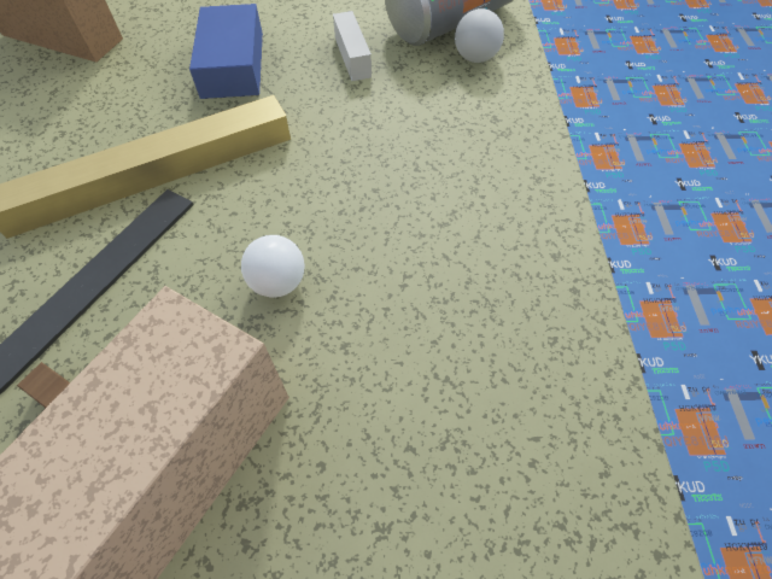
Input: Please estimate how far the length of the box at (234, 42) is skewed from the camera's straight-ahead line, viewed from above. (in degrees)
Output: 5°
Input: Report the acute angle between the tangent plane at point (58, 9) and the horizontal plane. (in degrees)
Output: 90°
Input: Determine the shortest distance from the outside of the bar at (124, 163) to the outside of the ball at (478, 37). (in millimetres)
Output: 170 millimeters
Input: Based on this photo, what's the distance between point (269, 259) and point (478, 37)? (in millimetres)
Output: 279 millimeters
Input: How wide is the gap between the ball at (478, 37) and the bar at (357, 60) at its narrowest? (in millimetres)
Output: 78 millimeters
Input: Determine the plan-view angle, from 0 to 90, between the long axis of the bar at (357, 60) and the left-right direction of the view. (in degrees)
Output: 74°
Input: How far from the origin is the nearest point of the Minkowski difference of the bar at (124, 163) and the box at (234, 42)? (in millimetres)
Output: 36 millimeters
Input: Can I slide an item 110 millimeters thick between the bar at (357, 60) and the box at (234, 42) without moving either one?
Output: No
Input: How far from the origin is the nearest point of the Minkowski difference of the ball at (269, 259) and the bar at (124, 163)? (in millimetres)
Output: 106 millimeters
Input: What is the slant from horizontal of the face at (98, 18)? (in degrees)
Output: 90°
